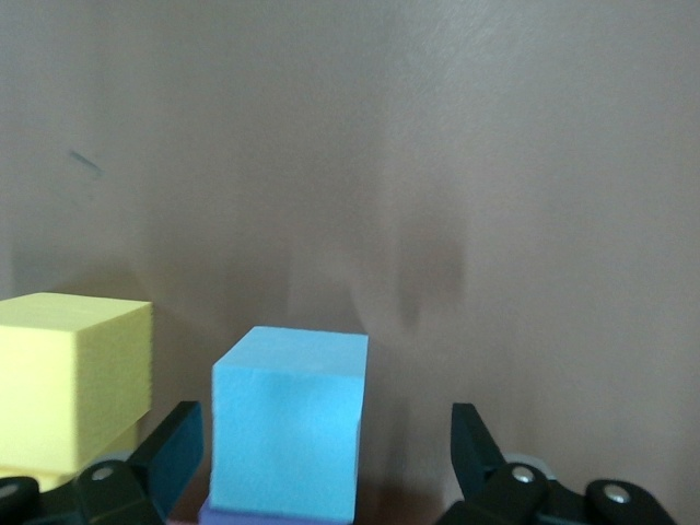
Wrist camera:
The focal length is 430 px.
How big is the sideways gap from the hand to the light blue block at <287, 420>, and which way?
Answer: The left/right gap between the gripper fingers and the light blue block at <287, 420> measures 0.6 inches left.
